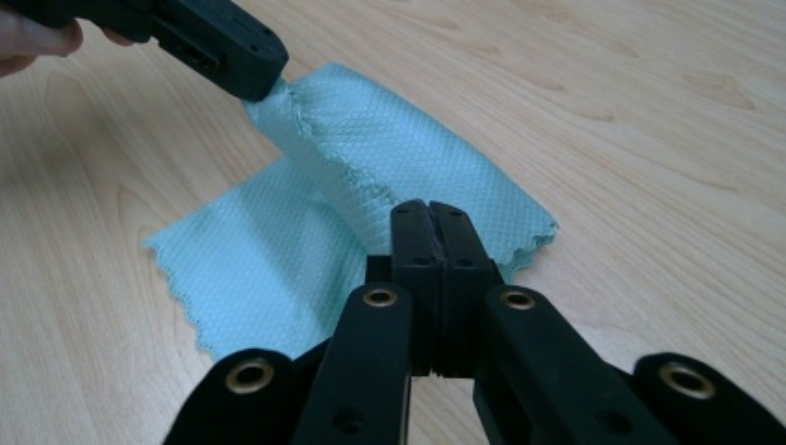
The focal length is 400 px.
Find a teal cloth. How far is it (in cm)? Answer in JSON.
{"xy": [260, 258], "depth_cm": 18.0}
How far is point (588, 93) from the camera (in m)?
0.229
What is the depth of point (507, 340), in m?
0.061
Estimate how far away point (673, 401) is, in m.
0.052
